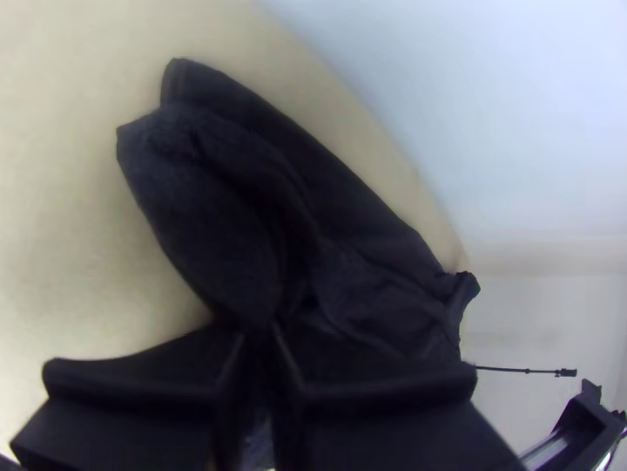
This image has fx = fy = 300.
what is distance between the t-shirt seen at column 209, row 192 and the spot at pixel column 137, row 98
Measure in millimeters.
about 56 millimeters
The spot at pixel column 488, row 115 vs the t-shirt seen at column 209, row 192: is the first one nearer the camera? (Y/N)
N
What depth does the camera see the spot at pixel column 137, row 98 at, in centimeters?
about 10.4 centimeters
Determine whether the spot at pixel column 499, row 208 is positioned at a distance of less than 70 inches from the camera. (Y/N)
Y
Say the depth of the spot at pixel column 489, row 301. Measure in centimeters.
about 176.7 centimeters
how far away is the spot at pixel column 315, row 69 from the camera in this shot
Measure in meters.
about 0.218 meters
